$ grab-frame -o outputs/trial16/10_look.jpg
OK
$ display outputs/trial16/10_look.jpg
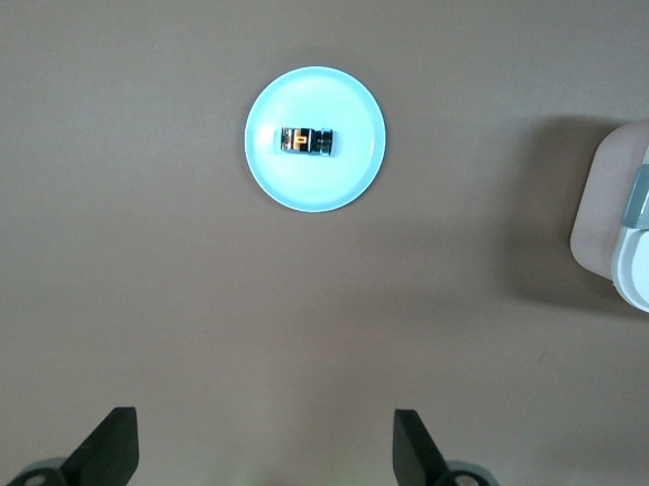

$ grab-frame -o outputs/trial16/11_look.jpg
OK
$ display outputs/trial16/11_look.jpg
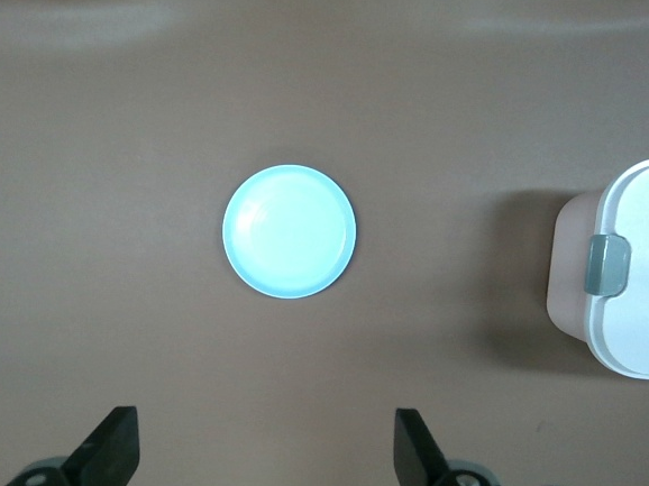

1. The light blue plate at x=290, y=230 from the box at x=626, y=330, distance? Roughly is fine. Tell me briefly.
Somewhere around 412 millimeters.
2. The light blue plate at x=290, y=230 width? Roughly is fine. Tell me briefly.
roughly 187 millimeters
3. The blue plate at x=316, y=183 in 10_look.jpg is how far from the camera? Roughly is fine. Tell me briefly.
Maybe 597 millimeters.
